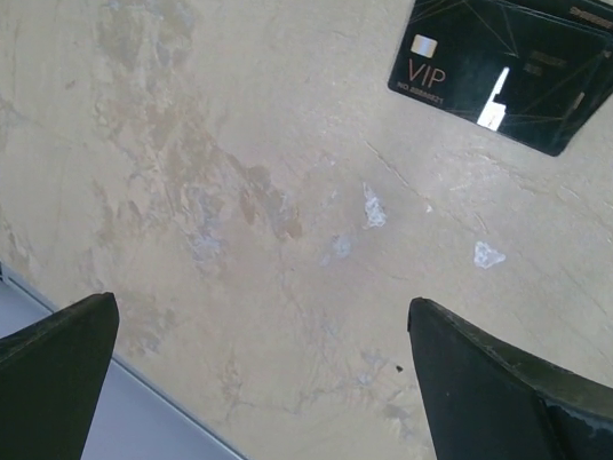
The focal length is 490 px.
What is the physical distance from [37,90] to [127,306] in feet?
0.706

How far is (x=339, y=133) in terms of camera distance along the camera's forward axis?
0.969 ft

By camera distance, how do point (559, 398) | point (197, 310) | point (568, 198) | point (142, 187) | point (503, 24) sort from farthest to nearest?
point (197, 310) > point (142, 187) > point (568, 198) > point (503, 24) > point (559, 398)

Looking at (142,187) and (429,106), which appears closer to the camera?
(429,106)

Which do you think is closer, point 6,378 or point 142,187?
point 6,378

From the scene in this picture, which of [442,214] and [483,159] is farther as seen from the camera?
[442,214]

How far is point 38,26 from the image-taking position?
374mm

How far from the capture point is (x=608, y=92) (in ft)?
0.731

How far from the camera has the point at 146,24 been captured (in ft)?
1.066

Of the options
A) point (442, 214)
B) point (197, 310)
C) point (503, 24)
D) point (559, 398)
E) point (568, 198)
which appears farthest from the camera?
point (197, 310)

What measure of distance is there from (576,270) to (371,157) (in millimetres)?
127

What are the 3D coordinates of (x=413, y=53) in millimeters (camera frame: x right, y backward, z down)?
(53, -246, -88)

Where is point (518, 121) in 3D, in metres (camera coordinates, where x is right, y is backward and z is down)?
(0.101, -0.238, -0.052)

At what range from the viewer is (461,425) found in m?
0.104

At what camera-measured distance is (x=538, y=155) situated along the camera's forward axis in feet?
0.820

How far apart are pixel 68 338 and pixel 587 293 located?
260 millimetres

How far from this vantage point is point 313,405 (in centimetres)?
41.6

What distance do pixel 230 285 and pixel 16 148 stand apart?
10.06 inches

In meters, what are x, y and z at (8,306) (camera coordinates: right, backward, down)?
(-0.393, -0.630, 0.100)

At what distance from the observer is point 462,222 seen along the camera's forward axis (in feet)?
0.931

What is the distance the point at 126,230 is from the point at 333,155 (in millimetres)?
225

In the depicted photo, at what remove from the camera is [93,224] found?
452mm

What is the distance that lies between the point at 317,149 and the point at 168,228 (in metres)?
0.164
